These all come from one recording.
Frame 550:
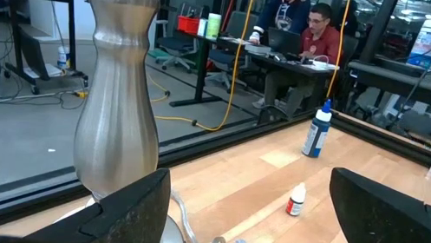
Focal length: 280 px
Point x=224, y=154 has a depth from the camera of 0.50 metres.
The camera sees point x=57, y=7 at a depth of 3.26 metres.
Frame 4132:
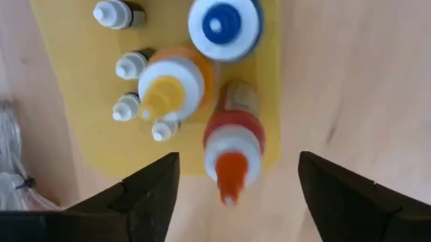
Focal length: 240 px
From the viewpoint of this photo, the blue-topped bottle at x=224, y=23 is 0.09 metres away.
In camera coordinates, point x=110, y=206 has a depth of 0.06 metres.
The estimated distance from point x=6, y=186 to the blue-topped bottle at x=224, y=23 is 0.24 metres.
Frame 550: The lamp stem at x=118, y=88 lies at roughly 0.16 metres from the camera.
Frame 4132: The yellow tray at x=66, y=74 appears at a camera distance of 0.21 metres.
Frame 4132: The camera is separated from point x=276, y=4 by 0.17 metres.
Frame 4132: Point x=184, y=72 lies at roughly 0.11 metres from the camera.
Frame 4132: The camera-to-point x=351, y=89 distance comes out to 0.19 metres.
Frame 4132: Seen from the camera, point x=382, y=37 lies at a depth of 0.17 metres.
